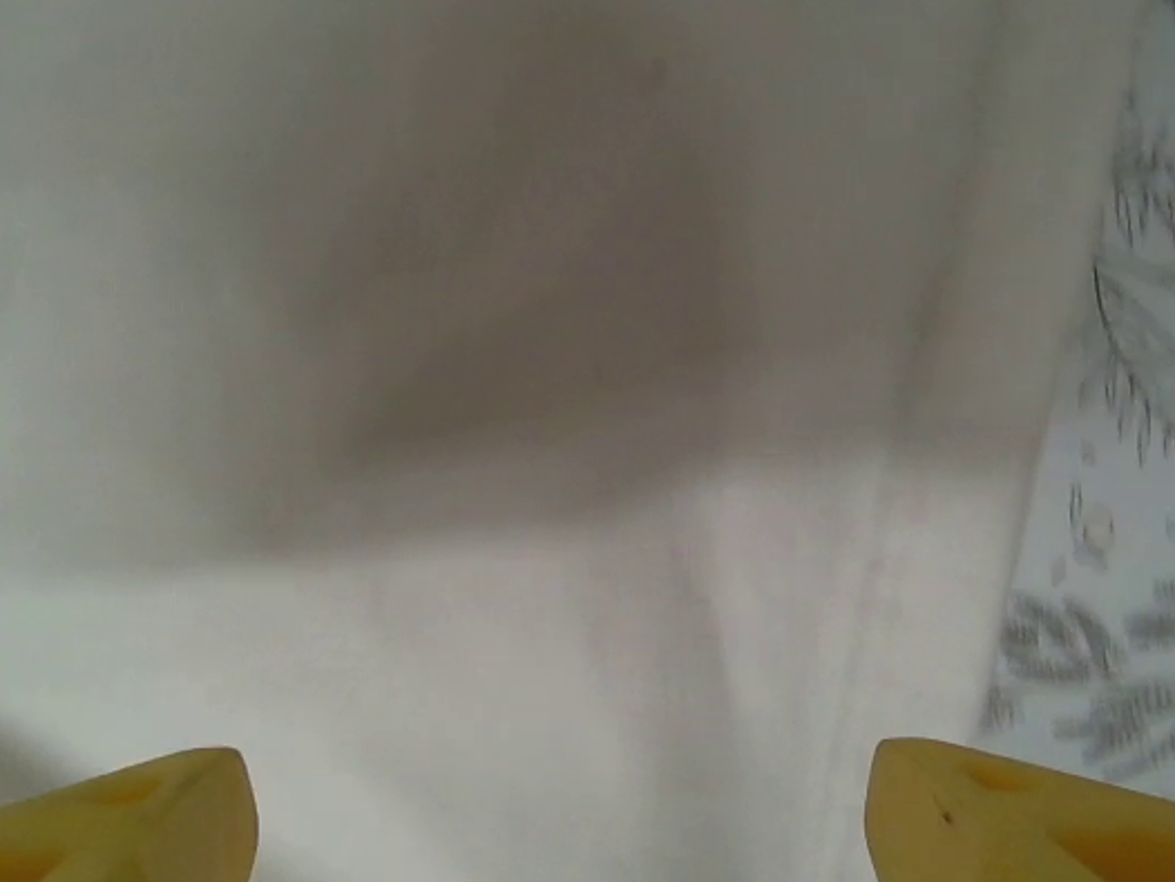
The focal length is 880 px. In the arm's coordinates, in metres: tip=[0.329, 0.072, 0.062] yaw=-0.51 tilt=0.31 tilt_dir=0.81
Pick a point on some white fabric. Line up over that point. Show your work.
White fabric: at (452, 365)
Spot straight below the gripper: (533, 632)
Offset right in the picture: about -0.011 m
Offset up in the picture: about 0.043 m
Picture right, in the arm's axes = (cos(yaw), sin(yaw)) = (cos(-0.51), sin(-0.51)) = (0.873, -0.488)
Picture up, in the arm's axes = (-sin(yaw), cos(yaw)) = (0.488, 0.873)
Move = offset right * picture right + offset up * picture up = -0.011 * (0.873, -0.488) + 0.043 * (0.488, 0.873) = (0.011, 0.043) m
Target = tip + move = (0.329, 0.072) + (0.011, 0.043) = (0.340, 0.115) m
Length of the move = sqrt(0.011^2 + 0.043^2) = 0.044 m
Lined up before moving (within 0.02 m)? 0.044 >= 0.02, so no
